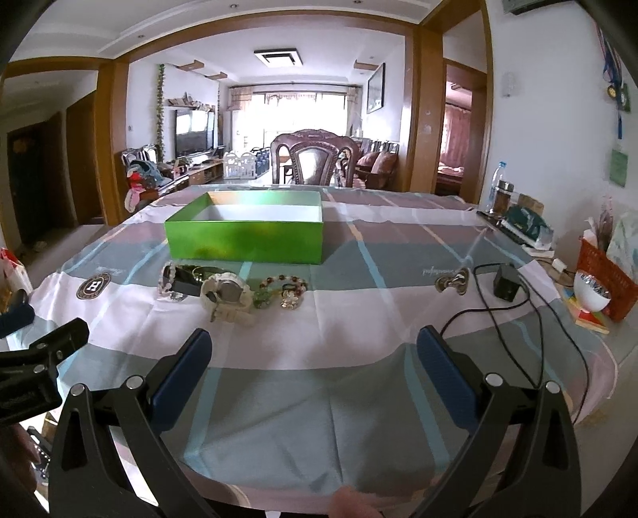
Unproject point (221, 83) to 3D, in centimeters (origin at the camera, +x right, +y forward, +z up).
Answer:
(-227.0, 450.4, 426.1)

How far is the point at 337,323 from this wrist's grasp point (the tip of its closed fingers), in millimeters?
166

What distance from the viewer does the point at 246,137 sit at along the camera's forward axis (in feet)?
17.639

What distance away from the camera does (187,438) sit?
14.3 centimetres

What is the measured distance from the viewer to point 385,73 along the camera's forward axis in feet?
9.678

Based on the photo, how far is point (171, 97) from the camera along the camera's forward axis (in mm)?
2980

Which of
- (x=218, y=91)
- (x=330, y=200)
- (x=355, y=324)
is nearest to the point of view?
(x=355, y=324)

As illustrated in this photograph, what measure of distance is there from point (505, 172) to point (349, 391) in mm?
1160

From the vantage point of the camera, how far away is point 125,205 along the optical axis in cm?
246.4

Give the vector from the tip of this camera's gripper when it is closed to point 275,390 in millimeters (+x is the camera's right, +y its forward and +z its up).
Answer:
(-38, 73, -85)

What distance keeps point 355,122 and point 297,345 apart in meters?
6.048

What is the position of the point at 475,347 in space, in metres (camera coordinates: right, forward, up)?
(0.198, 0.244, -0.109)

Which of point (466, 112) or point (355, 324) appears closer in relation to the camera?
point (355, 324)

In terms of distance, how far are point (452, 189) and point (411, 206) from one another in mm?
3304

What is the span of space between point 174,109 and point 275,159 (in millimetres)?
3700

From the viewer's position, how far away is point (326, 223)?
57.1 centimetres

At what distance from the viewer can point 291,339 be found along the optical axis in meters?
0.260

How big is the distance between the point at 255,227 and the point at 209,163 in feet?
15.965

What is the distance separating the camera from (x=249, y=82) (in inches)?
186.13

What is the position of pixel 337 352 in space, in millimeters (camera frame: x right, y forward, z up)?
(23, 248, -99)

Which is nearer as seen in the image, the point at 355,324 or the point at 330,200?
the point at 355,324

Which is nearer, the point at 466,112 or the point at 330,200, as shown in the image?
the point at 330,200

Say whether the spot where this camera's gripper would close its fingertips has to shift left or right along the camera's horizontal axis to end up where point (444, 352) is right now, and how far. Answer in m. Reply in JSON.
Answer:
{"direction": "right", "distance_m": 0.047}

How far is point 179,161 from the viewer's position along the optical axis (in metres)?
3.281

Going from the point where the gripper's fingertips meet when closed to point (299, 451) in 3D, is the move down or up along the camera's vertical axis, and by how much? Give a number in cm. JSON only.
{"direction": "down", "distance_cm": 11.5}

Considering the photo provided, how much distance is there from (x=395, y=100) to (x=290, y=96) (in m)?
3.357

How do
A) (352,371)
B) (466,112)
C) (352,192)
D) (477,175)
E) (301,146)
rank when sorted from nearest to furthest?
(352,371) < (352,192) < (301,146) < (477,175) < (466,112)
